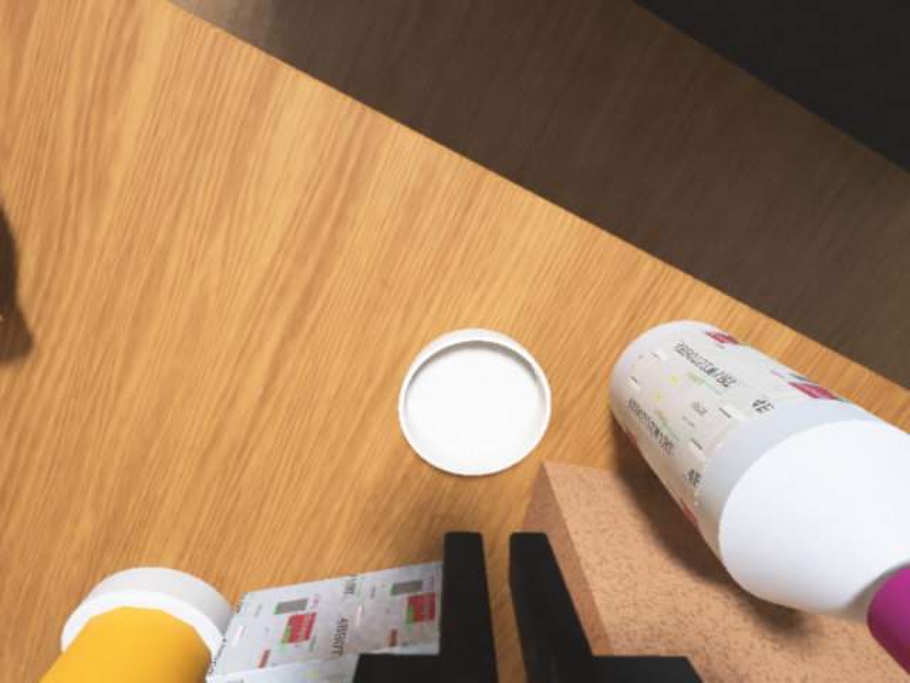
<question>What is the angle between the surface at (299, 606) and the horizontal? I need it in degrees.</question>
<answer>approximately 90 degrees</answer>
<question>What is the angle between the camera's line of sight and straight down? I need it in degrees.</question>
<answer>approximately 18 degrees</answer>
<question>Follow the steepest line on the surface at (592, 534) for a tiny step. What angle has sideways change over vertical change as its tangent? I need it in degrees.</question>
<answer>approximately 0 degrees</answer>
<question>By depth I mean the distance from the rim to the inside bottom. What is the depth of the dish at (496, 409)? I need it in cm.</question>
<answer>approximately 1.6 centimetres</answer>
